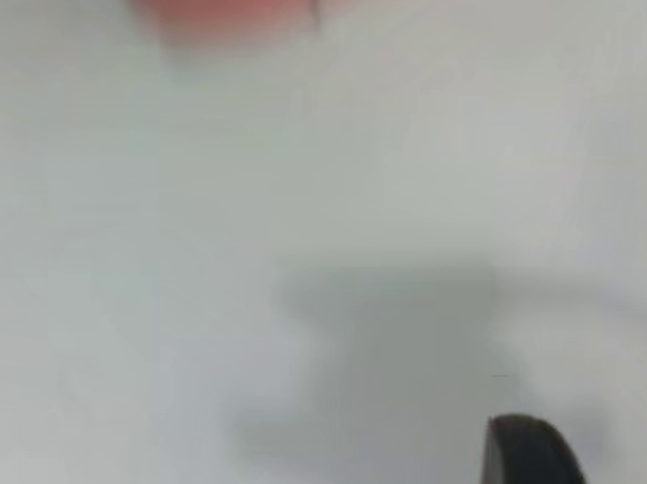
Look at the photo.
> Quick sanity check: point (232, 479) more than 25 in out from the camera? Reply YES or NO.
NO
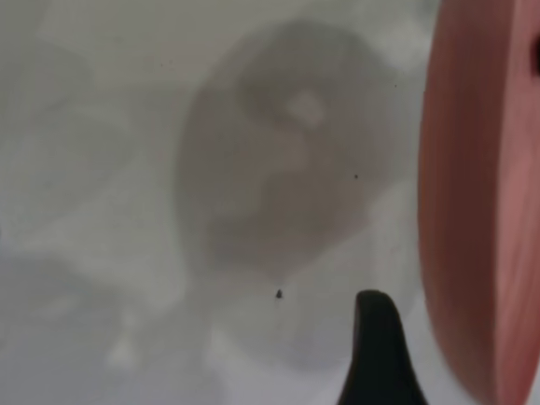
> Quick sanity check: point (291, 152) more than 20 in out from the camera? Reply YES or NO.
NO
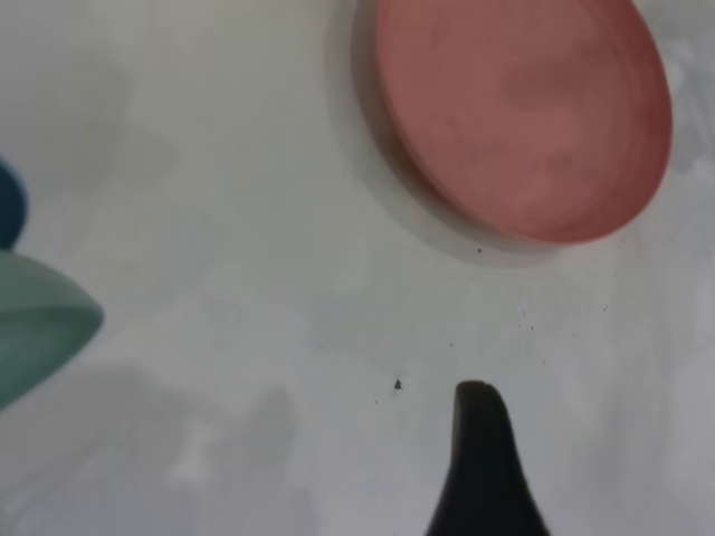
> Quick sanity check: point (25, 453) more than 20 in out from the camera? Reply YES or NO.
NO
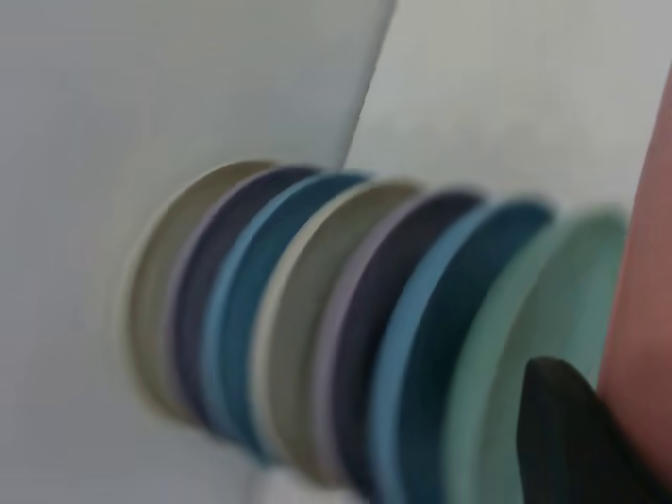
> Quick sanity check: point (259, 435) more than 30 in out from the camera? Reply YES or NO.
NO
